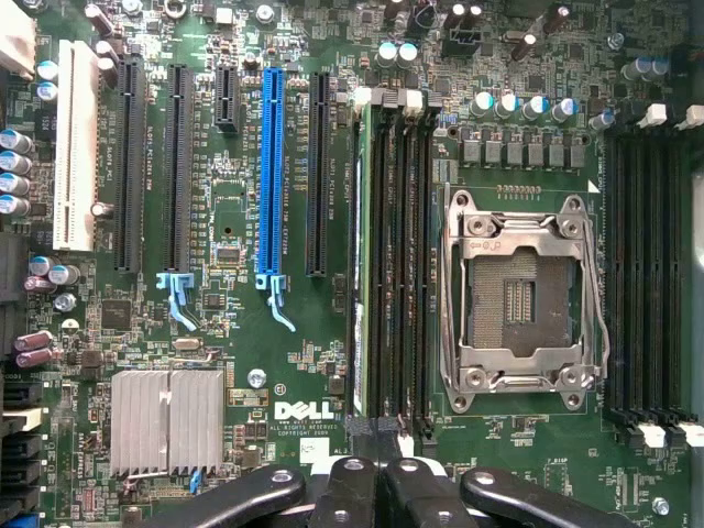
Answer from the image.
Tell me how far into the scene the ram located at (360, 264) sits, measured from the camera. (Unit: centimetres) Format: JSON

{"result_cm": 17.9}

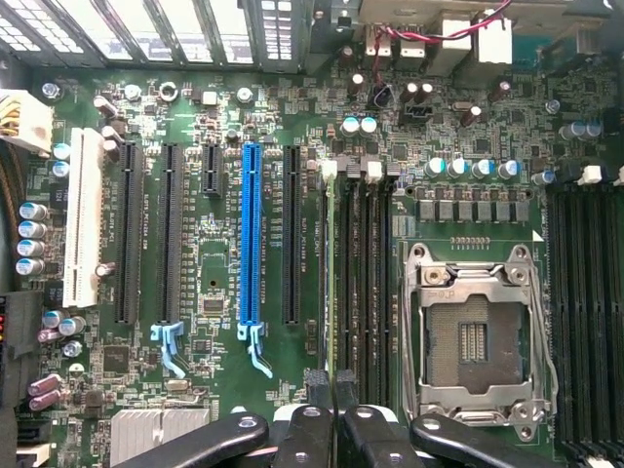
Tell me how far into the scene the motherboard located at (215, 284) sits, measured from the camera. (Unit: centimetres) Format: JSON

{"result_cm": 19.8}

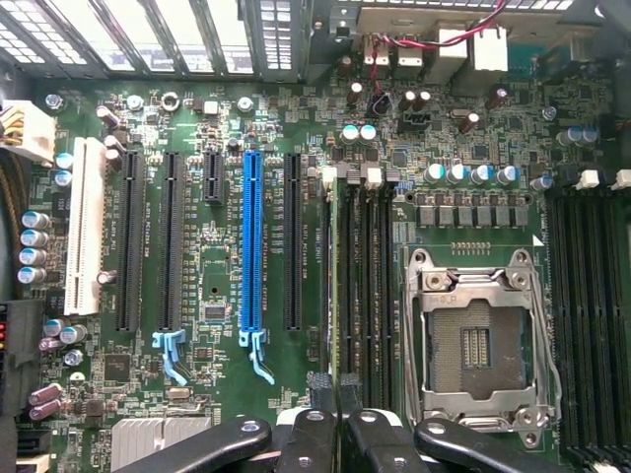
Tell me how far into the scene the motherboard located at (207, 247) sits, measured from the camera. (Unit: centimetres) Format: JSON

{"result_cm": 20.2}

